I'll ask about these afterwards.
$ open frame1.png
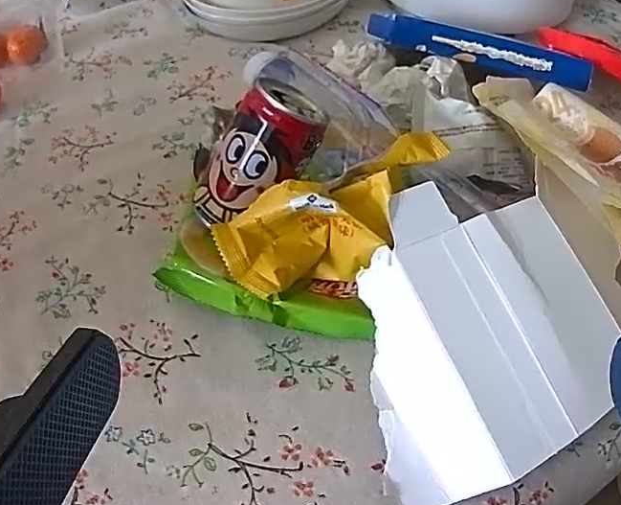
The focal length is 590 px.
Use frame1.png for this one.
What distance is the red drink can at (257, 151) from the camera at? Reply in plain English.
12.6 in or so.
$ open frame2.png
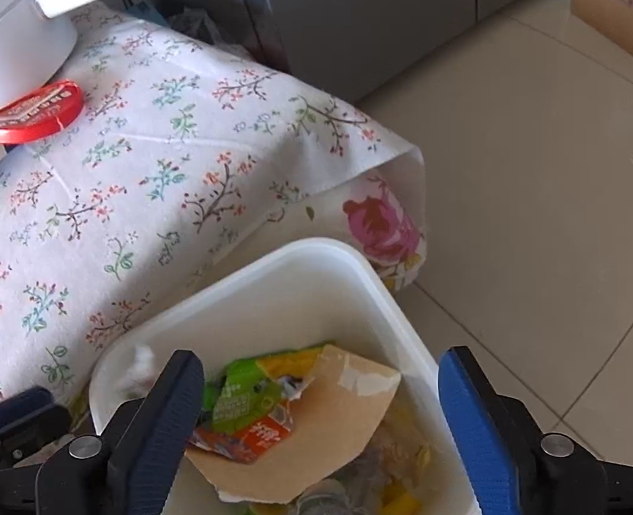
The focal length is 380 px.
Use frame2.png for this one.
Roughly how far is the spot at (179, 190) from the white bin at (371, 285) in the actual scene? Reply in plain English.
Approximately 5.7 in.
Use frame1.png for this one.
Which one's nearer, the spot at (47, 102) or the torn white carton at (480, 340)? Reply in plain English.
The torn white carton at (480, 340).
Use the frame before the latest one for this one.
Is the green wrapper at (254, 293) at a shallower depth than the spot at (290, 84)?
Yes.
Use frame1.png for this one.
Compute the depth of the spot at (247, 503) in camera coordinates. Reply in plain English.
Around 10.6 in.
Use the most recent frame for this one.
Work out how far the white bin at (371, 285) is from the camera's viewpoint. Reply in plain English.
Maybe 10.8 in.
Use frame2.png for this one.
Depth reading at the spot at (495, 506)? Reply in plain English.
Maybe 2.8 in.
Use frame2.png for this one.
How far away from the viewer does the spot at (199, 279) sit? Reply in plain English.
The camera is 11.9 in from the spot at (199, 279).
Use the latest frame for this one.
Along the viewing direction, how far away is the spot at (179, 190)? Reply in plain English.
Close to 11.0 in.
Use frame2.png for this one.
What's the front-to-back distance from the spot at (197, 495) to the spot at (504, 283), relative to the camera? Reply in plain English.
8.2 in behind.
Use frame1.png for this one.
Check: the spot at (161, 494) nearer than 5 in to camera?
No.
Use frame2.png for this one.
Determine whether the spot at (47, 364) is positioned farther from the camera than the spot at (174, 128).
No.
